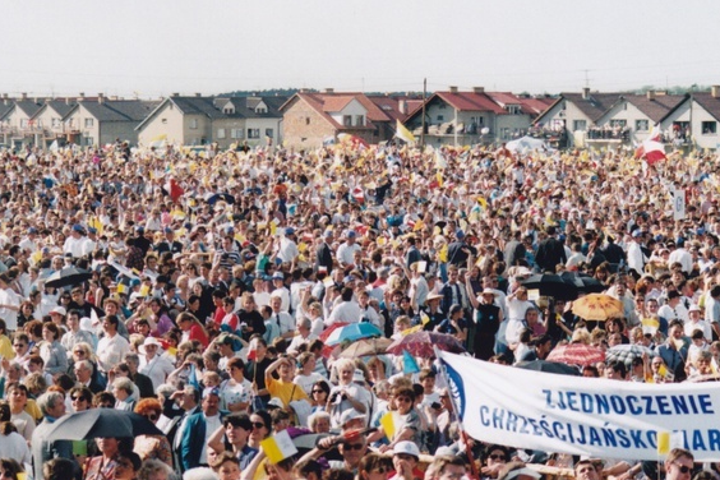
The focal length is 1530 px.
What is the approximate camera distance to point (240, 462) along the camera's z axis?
342 inches

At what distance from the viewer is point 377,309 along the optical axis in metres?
15.9

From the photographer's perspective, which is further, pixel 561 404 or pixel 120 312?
pixel 120 312

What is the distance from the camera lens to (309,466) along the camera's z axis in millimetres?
7506

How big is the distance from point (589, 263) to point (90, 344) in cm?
914

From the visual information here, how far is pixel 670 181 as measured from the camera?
37673 mm

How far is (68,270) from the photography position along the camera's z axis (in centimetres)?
1665

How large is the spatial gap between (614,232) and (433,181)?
1605 cm

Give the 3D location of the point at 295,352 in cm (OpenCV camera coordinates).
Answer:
(-51, 90, 1214)

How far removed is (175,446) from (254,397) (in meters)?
1.22

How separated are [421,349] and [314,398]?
1.89 m

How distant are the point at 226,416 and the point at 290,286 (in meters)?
8.75

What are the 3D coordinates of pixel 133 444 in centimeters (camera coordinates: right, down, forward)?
(-133, 121, 901)

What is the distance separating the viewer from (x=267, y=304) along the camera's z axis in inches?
617

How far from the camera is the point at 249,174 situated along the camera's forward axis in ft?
129

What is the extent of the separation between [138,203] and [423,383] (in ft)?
63.3

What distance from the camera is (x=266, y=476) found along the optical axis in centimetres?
835

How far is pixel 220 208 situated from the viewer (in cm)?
2947

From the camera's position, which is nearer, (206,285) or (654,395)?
(654,395)

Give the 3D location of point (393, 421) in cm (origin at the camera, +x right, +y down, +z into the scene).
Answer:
(21, 113, 952)

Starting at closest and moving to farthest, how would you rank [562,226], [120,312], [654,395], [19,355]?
1. [654,395]
2. [19,355]
3. [120,312]
4. [562,226]

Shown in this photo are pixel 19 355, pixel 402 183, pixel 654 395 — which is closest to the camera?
pixel 654 395

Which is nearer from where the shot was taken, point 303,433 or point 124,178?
point 303,433
